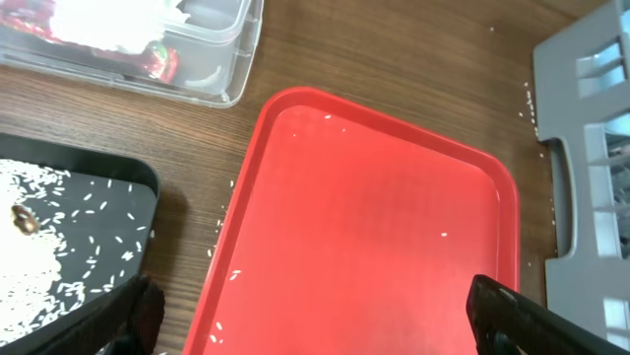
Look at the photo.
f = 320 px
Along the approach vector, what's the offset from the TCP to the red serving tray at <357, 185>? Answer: 8.5 inches.
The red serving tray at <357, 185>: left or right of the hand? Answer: Right.
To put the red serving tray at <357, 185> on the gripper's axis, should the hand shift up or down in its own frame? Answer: Down.
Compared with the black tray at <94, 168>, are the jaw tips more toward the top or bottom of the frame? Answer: Bottom.
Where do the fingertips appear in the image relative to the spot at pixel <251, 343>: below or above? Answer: Above.
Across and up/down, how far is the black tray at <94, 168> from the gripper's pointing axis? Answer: 6.8 inches left and 1.2 inches down.
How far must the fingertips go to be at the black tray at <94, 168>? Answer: 9.3 inches.
